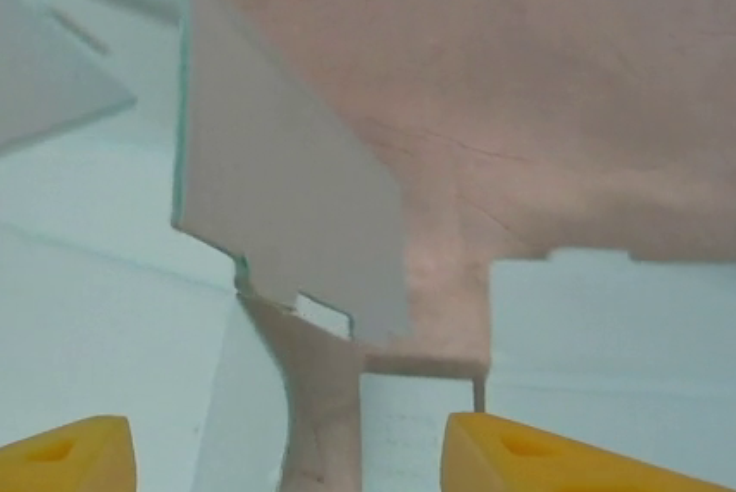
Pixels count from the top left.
Does aligning the hand with the paper box at (131, 161) involve moving right? Yes or no?
Answer:
No
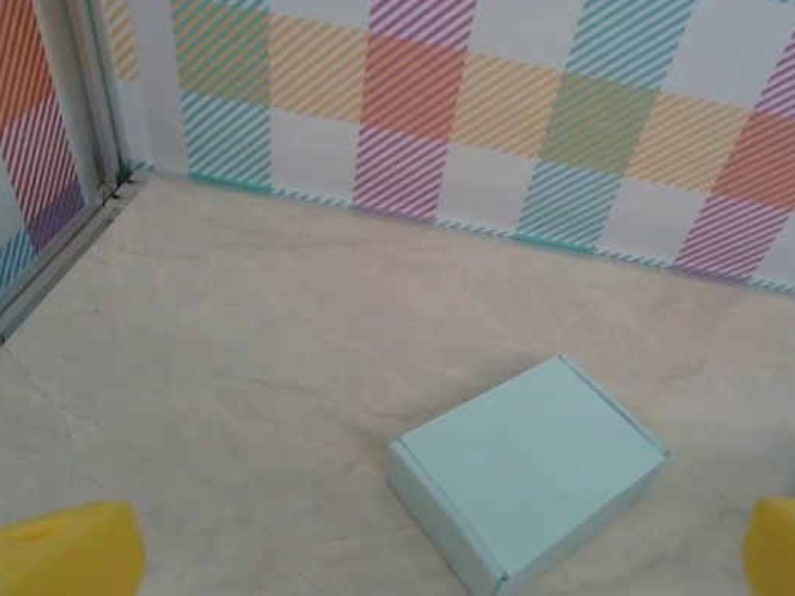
Does aligning the hand with the pale blue paper box at (512, 478) involve moving right? Yes or no?
Answer:
Yes
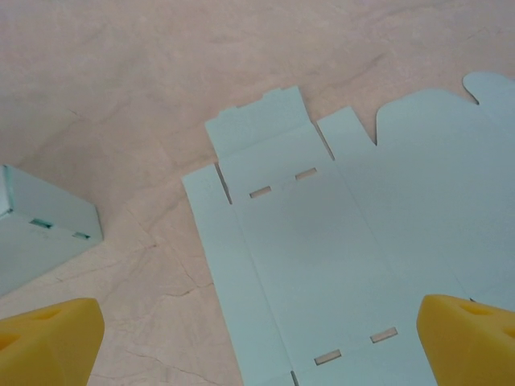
Does aligning the hand with the small box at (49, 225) involve moving right? Yes or no?
Answer:
No
